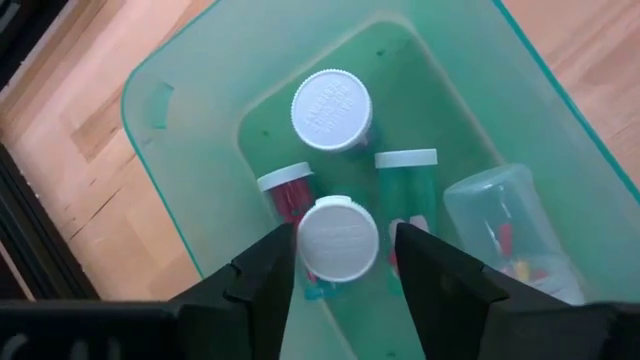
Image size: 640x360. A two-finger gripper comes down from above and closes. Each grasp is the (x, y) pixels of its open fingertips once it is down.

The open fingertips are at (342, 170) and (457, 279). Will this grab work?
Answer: No

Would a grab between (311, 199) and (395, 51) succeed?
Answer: Yes

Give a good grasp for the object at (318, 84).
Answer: [[308, 168], [385, 78]]

